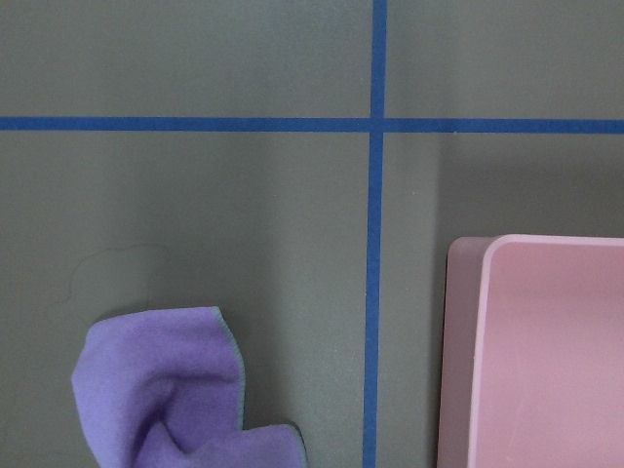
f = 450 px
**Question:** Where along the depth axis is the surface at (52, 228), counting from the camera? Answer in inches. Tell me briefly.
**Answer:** That's 13.3 inches.

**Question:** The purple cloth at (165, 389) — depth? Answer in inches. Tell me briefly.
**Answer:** Around 12.4 inches.

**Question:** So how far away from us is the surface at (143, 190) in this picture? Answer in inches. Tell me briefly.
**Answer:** Approximately 13.2 inches.

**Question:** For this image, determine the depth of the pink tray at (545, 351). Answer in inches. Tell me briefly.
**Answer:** It's about 13.0 inches away.

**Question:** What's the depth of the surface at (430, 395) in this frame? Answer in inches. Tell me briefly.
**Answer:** I'd say 13.3 inches.

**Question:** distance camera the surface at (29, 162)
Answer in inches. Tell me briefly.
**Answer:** Close to 13.2 inches.

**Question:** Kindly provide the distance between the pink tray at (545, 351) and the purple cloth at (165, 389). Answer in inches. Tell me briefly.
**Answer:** approx 10.8 inches

